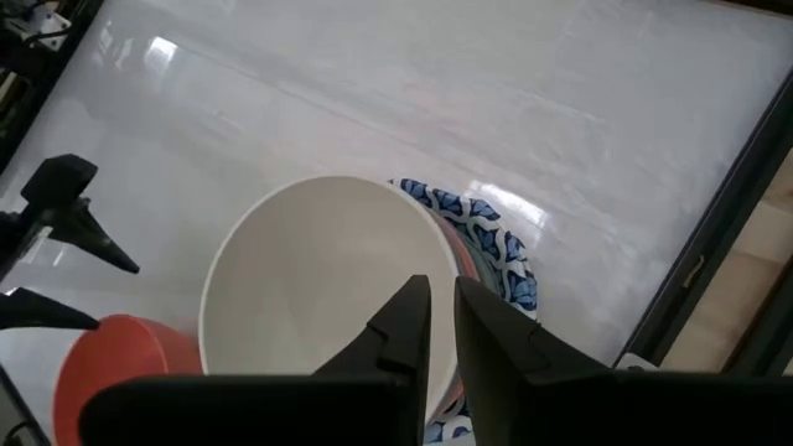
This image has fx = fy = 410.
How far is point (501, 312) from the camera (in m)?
0.080
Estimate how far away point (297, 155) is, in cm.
40.9
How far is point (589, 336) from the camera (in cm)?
29.3
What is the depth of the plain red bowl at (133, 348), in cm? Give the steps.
True size ≈ 13.7 cm
Edges: (54, 404), (177, 330)
Size in the image = sqrt((177 - 54)^2 + (404 - 330)^2) = 144 px
Distance = focal length * true size / size in the image = 410 * 13.7 / 144 = 39.0 cm
